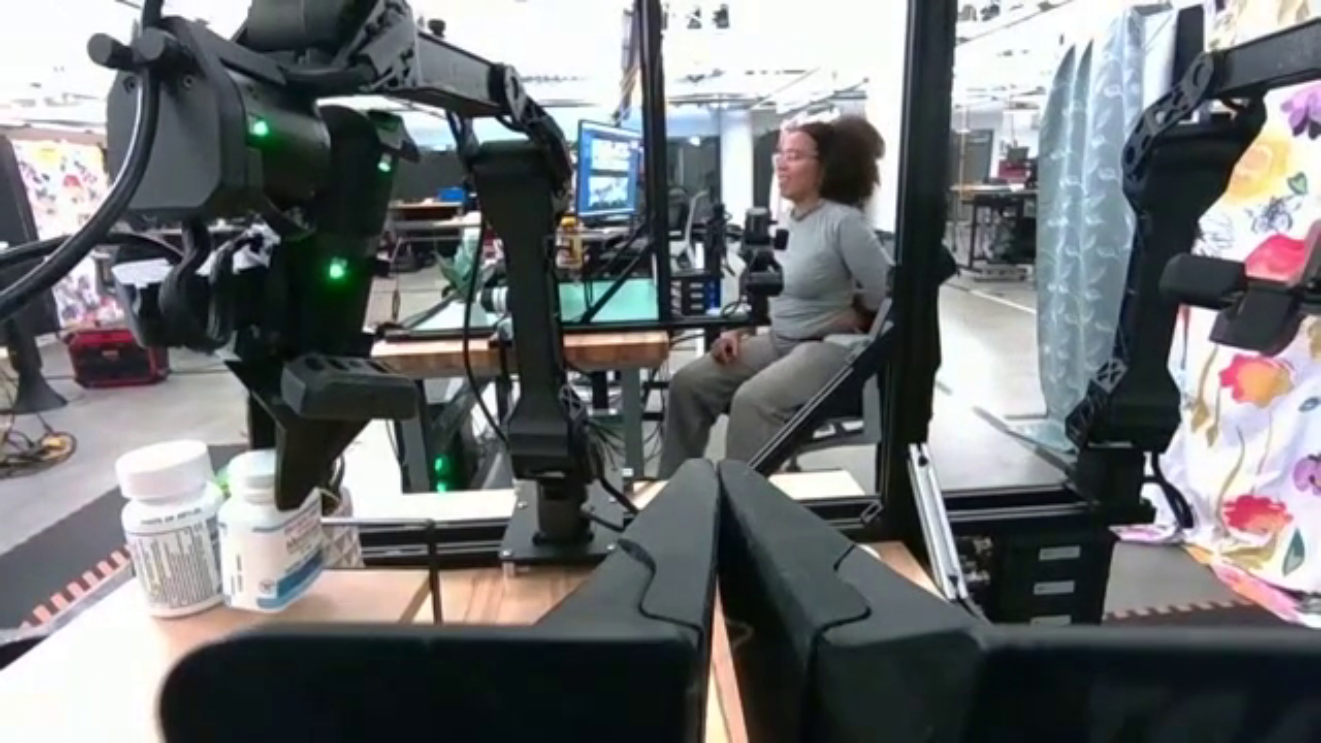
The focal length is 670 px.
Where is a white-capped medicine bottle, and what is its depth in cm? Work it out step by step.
Pixel: (162, 471)
Endpoints: (163, 442), (185, 616)
Size in pixels = √((185 − 163)² + (616 − 442)²) = 175 px
Real size ≈ 10.3 cm
Distance from the camera = focal length × real size / size in pixels = 670 × 10.3 / 175 = 39.4 cm
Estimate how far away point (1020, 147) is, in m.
4.74
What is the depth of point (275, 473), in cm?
37.0
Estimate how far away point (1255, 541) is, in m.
2.30
